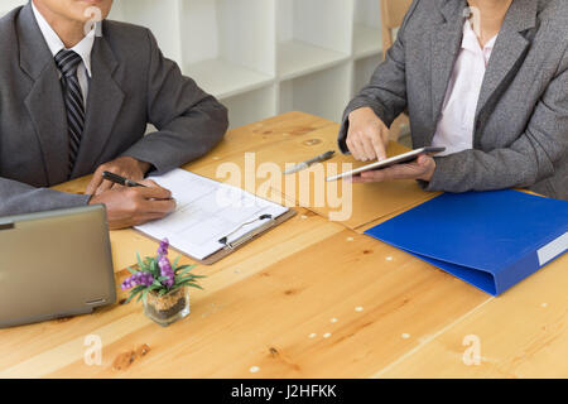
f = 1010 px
Question: Estimate the physical length of the tablet from the picture.
Answer: About 0.8ft, I think.

Question: Estimate the physical length of the clipboard seen at <234, 243> from the picture.
Answer: About 1.0ft, I think.

Question: Which is farther from the spot the photo was taken from, the clipboard clip or the ballpoint pen seen at <311, 162>?
Answer: Farther: the ballpoint pen

Question: Estimate depth: the clipboard seen at <234, 243>.
Answer: Estimated at 6.1ft.

